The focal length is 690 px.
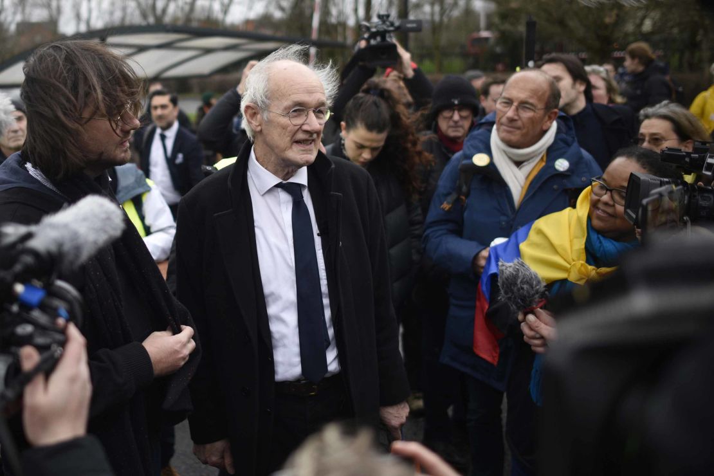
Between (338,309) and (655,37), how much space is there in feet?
56.3

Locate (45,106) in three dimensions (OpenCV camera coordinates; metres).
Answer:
(-0.91, -0.38, 2.03)

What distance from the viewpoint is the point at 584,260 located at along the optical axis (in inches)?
112

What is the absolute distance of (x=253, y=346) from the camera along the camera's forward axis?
2480 millimetres

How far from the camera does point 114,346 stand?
6.73ft

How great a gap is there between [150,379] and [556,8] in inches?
628

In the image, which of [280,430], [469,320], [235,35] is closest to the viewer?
[280,430]

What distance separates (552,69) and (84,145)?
4051mm

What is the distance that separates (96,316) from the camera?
198 cm

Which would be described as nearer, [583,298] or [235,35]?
[583,298]

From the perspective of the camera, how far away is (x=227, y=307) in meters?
2.58

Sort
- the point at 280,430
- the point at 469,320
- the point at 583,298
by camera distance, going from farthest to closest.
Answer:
the point at 469,320 > the point at 280,430 > the point at 583,298

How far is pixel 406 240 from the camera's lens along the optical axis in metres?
3.99

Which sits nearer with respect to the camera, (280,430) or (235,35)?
(280,430)

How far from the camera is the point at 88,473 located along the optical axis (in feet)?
4.00

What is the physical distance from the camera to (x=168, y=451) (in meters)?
3.94

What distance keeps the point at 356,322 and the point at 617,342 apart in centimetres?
177

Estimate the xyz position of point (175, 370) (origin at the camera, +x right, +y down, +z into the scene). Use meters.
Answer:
(-0.59, 0.43, 2.24)

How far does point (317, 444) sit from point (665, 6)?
13424mm

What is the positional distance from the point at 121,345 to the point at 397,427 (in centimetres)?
126

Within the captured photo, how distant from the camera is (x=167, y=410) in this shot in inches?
89.0

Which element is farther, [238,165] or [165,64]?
[165,64]

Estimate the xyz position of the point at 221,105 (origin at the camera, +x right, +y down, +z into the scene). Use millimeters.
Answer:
(-983, -960, 5027)
